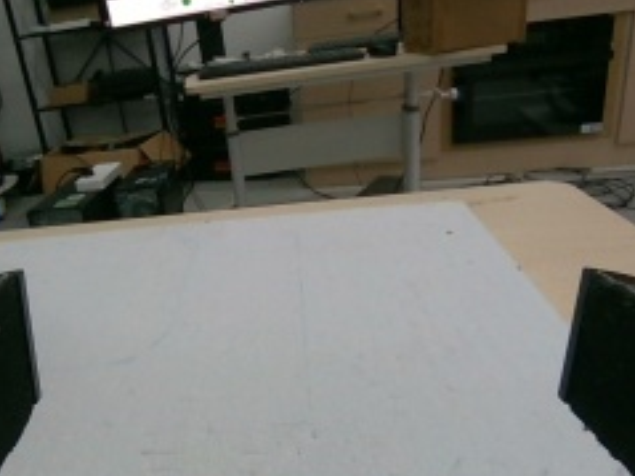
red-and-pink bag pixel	not in this picture
the point at (333, 445) camera range (metres)	0.2
mat pixel	(272, 352)
the point at (585, 19) depth (from camera) (metres)	2.8
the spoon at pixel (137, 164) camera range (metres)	not visible
